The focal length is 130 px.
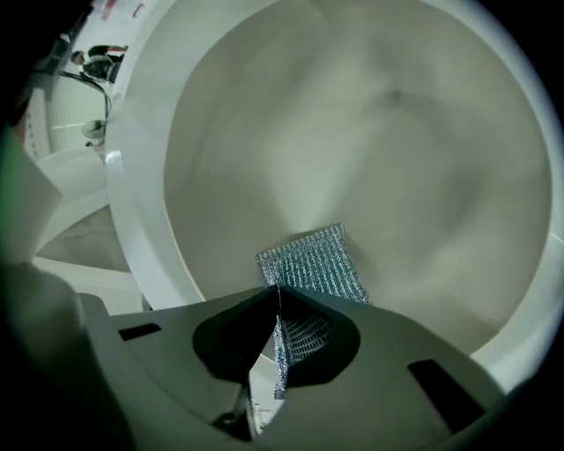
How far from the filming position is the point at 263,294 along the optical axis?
8.9 cm

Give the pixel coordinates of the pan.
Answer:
(380,140)

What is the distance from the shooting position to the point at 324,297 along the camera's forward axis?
0.082m

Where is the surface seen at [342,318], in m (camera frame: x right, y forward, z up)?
(0.031, 0.056, -0.049)

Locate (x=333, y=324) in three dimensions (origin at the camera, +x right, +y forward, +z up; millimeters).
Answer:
(25, 55, -50)

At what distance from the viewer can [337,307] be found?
0.066 m

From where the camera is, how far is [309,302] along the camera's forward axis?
0.248ft

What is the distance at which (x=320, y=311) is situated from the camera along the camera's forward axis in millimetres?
65

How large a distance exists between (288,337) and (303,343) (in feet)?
0.084

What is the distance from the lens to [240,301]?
0.238 ft

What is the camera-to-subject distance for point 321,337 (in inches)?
2.45

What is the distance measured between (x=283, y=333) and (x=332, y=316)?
7.4 centimetres
